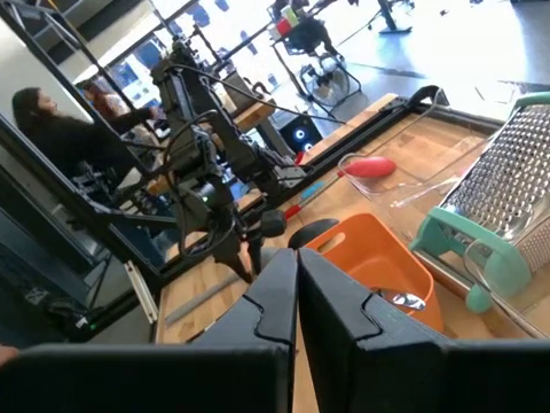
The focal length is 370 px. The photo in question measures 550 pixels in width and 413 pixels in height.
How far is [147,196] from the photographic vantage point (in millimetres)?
1959

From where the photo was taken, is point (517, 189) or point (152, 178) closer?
point (517, 189)

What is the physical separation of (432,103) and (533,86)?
1764 millimetres

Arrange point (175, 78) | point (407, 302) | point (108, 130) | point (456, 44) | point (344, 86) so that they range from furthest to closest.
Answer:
point (344, 86)
point (456, 44)
point (108, 130)
point (175, 78)
point (407, 302)

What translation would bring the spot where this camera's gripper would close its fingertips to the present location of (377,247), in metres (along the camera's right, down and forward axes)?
(0.140, 0.041, 0.434)

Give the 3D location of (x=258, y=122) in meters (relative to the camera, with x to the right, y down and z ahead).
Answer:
(-0.083, -0.415, 1.830)

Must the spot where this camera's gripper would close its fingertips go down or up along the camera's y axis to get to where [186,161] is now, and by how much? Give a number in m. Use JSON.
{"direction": "up", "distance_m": 0.091}

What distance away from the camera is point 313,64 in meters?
3.805

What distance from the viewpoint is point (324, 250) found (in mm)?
556

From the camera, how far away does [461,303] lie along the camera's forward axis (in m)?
0.432

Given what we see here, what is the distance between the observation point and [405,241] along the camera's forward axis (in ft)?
1.836

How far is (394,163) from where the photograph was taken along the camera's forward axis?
73.6 cm

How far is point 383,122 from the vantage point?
2.857 feet

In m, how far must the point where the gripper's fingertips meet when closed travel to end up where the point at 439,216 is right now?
0.370

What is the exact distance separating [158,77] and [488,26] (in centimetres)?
332.9

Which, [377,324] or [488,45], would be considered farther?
[488,45]

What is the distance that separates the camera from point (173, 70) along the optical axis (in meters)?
0.680

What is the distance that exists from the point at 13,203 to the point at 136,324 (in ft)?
10.458

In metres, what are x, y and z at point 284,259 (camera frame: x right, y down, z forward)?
(0.002, 0.014, 0.097)

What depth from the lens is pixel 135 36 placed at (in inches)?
167.44

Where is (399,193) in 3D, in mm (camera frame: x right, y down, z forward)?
(217, -23, 657)

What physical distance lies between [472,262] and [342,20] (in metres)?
4.668

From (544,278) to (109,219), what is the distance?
0.770m

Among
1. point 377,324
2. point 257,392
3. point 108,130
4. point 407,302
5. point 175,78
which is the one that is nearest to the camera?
point 257,392

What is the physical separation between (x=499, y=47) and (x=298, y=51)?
1.834m

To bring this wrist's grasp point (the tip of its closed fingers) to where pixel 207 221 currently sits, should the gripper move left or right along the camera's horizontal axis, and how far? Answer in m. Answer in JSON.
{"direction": "left", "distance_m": 0.112}

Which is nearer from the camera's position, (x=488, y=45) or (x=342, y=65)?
(x=488, y=45)
